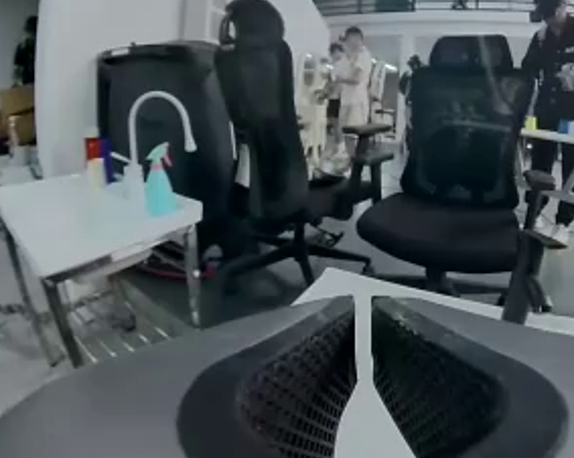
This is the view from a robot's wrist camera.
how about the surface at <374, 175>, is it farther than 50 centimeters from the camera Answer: Yes.
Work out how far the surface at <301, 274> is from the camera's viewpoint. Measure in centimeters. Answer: About 153.6 centimeters.
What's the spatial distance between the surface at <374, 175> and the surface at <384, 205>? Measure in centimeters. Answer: About 12.7 centimeters.
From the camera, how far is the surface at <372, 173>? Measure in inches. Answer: About 44.1 inches.
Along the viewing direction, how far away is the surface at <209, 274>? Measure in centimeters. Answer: About 154.2 centimeters.
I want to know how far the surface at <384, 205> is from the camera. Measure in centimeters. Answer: About 108.4 centimeters.
